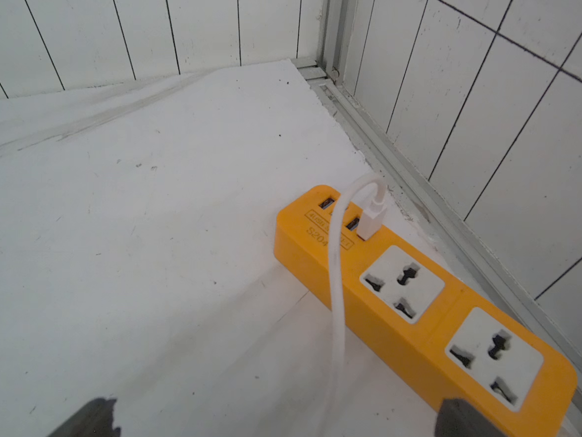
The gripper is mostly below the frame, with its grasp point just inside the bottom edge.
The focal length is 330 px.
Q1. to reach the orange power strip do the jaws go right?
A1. yes

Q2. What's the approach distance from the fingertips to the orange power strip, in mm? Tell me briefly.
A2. 57 millimeters along the approach axis.

